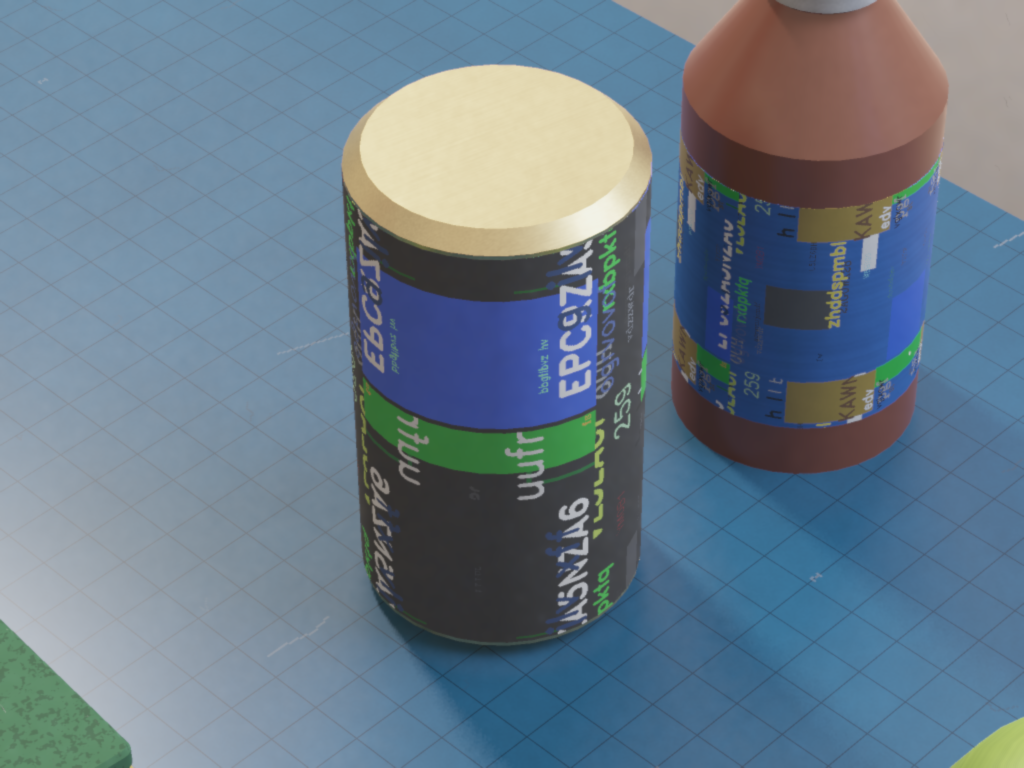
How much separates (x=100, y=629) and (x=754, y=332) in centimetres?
16.8

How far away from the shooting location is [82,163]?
2.768ft

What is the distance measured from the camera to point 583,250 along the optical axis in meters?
0.628

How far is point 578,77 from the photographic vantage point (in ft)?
2.865

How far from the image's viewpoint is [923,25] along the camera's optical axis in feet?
3.370

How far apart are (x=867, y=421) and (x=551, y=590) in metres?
0.101

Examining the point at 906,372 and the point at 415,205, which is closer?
the point at 415,205

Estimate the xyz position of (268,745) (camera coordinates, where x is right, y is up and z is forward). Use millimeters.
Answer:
(-54, -81, 680)

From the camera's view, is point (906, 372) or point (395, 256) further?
point (906, 372)

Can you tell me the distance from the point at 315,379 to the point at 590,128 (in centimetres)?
15.2

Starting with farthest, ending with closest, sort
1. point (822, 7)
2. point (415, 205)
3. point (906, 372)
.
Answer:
point (906, 372) > point (822, 7) > point (415, 205)

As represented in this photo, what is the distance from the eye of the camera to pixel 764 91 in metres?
0.685

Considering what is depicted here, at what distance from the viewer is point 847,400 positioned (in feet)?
2.405

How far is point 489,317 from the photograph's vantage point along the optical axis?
634 mm

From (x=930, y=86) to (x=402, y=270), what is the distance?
141mm

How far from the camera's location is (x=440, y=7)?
901mm

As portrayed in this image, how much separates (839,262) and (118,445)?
18.6cm

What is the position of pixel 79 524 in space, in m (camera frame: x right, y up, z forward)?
(-0.104, -0.034, 0.735)

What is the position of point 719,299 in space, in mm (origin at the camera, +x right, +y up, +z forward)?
(49, 20, 722)

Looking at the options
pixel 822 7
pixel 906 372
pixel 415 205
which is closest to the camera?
pixel 415 205

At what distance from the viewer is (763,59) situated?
0.685 metres

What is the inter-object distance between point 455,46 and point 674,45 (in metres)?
0.064

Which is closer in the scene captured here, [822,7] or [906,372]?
[822,7]
